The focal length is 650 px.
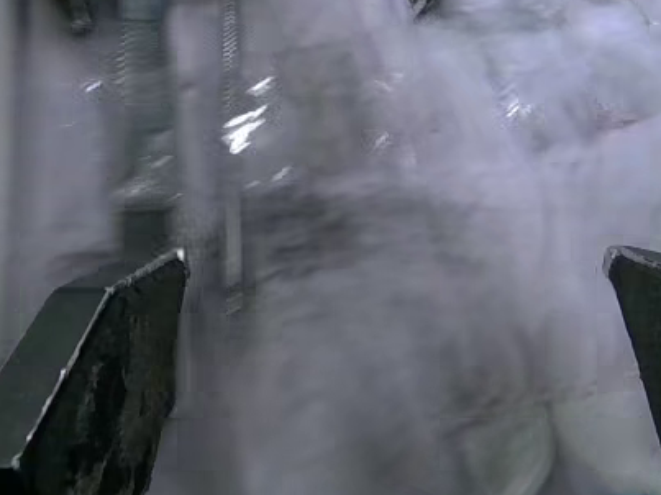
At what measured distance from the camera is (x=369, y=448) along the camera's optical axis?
0.097 meters

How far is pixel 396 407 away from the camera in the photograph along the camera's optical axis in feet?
0.330

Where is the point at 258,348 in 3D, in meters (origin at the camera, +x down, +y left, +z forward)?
(0.016, 0.012, 0.103)

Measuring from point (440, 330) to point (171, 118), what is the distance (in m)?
0.065

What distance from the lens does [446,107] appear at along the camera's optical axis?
0.130 metres

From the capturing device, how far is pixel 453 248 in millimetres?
115

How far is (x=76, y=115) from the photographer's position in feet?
0.398

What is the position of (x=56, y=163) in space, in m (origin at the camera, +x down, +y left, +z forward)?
(-0.015, 0.050, 0.116)

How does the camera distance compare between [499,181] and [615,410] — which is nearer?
[615,410]

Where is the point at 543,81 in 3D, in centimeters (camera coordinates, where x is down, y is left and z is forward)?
(-3.5, -4.5, 13.3)

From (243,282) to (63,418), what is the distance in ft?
0.166

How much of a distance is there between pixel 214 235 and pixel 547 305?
0.059 metres

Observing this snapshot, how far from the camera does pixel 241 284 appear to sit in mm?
108

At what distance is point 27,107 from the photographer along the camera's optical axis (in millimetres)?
121

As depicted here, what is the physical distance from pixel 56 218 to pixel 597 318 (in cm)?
9.4

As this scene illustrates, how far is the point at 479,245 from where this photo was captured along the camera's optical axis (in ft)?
0.379

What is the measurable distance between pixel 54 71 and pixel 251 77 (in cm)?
3.9

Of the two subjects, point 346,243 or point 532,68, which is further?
point 532,68

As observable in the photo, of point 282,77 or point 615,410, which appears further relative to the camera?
point 282,77

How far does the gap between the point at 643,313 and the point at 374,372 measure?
0.137ft

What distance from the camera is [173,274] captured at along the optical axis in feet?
0.325
